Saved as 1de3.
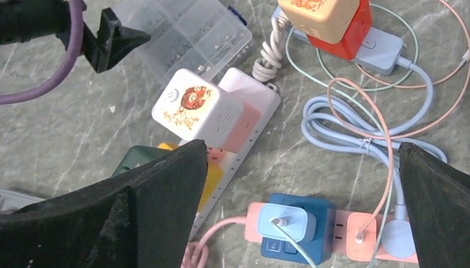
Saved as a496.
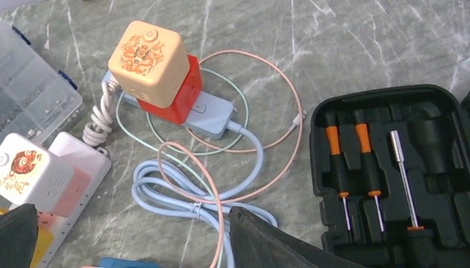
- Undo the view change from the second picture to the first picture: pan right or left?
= right
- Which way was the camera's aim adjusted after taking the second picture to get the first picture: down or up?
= down
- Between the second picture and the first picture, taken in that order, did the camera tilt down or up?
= down
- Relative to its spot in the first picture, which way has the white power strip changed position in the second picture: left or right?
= left
